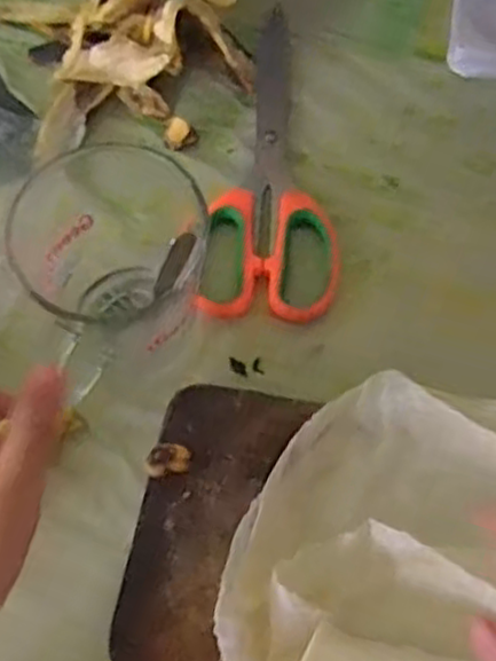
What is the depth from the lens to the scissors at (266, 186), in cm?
42.1
